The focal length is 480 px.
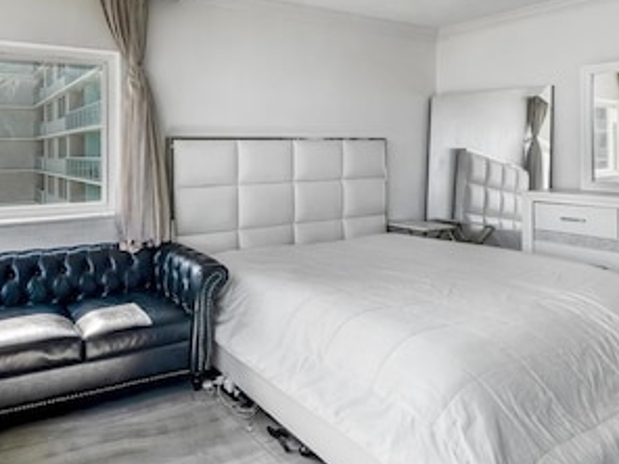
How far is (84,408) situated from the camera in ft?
8.20

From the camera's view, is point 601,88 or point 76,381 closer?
point 76,381

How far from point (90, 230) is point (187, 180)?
75 centimetres

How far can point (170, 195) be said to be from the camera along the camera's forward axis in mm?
3242

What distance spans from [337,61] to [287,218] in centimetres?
150

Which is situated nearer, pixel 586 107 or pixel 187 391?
pixel 187 391

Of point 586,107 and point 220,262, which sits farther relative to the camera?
point 586,107

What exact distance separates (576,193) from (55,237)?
3877mm

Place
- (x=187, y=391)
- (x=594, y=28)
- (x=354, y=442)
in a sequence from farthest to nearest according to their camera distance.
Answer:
(x=594, y=28)
(x=187, y=391)
(x=354, y=442)

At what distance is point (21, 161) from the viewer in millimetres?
2751

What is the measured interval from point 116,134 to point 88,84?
418mm

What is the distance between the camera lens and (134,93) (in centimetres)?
289

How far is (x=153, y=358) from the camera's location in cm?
257

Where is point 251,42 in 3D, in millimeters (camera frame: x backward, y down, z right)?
(-3609, -1525, -477)

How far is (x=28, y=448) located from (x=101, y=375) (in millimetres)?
434

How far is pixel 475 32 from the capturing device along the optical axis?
4.69m

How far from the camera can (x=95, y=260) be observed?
283 cm

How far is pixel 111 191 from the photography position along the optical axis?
3.12 m

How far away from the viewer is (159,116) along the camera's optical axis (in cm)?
315

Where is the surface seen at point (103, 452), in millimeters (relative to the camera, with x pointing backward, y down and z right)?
(-2191, 981, -958)

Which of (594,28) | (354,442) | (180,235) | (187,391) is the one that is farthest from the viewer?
(594,28)

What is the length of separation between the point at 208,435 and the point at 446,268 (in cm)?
164

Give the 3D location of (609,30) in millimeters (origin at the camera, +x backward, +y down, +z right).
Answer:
(-3974, -1567, 2159)
